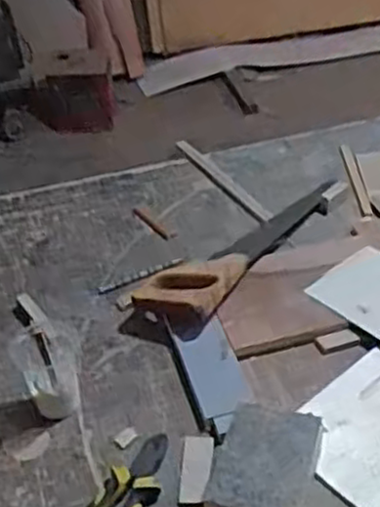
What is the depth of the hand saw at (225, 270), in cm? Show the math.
Edge pixels: (165, 321), (332, 180)
Physical span ≈ 30.3 cm
Apparent span = √((332 − 165)² + (321 − 180)²) = 219 px
Focal length ≈ 750 px
Distance from the camera = focal length × physical span ÷ apparent span = 750 × 30.3 ÷ 219 = 103.8 cm
